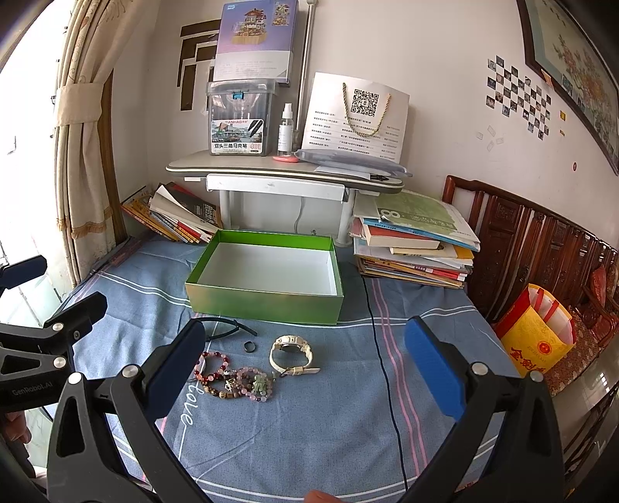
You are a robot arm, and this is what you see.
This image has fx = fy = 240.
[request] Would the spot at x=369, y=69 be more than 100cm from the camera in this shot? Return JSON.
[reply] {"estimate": false}
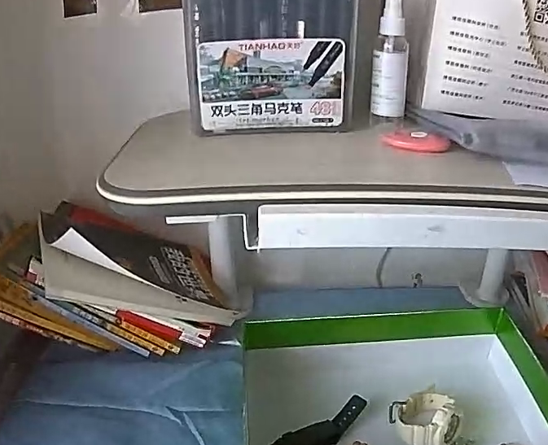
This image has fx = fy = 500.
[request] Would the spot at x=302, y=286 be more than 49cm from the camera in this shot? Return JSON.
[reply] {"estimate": true}
